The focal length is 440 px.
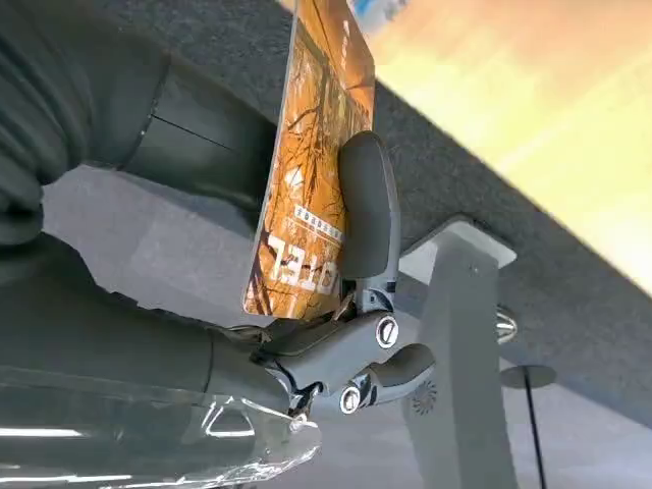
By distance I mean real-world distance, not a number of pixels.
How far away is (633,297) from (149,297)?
1916mm

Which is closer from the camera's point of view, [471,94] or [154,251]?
[471,94]

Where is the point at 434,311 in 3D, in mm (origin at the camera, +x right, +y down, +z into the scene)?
(317, 195, 1270)

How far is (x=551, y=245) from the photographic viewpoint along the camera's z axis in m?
1.40

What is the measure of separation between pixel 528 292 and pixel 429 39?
1.60 metres

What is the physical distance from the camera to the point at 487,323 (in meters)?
1.26

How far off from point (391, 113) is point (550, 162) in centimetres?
88.1

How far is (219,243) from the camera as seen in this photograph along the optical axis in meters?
1.57

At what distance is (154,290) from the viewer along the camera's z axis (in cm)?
184.2

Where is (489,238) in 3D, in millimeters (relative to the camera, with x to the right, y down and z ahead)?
(511, -17, 1351)

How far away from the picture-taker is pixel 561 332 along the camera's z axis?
5.906 ft

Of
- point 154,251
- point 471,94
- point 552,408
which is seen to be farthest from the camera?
point 552,408

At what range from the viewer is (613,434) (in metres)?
2.68

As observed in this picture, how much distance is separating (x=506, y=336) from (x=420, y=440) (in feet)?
2.99

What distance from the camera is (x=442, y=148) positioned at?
3.779 feet

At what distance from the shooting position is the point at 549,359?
1996mm

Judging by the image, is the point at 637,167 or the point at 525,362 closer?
the point at 637,167

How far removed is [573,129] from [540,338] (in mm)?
1865

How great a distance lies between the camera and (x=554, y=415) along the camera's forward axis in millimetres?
2504

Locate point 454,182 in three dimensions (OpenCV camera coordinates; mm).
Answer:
(367, -175, 1238)

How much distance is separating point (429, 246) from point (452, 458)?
2.092ft

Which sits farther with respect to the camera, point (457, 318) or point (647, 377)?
point (647, 377)

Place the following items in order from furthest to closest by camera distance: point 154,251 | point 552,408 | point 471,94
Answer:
point 552,408
point 154,251
point 471,94
